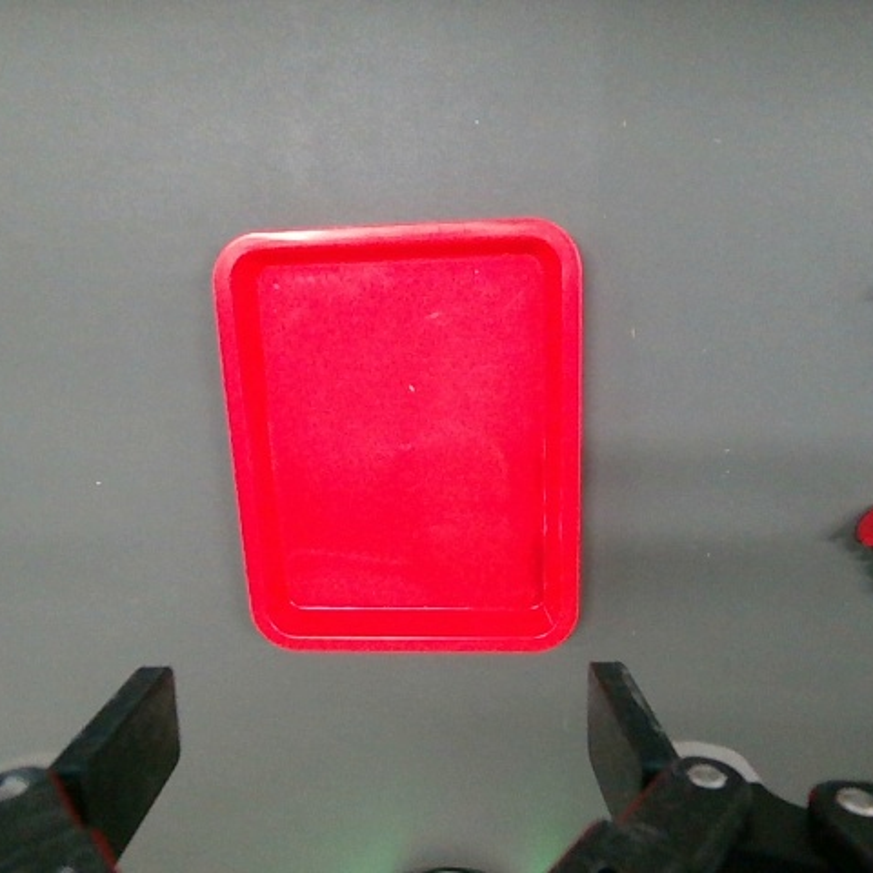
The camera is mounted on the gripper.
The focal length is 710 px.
If we only count the gripper's forward direction, how far is the red tray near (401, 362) from the fingertips?
a) 1863 millimetres b) 385 millimetres c) 4098 millimetres d) 847 millimetres
b
how far is the red tray off the gripper line vertically in the hand cam
a) 91 millimetres down b) 91 millimetres up
b
